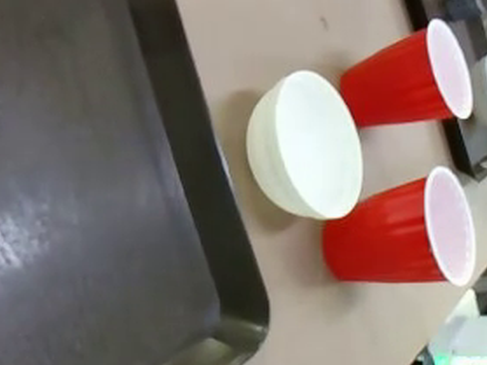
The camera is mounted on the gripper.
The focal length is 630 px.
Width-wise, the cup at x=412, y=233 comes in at 8 centimetres.
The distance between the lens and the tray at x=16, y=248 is 28 centimetres.
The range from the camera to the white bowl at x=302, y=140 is 47 centimetres.
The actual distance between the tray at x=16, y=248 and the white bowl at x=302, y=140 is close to 23 centimetres.
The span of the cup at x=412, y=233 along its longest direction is 13 centimetres.
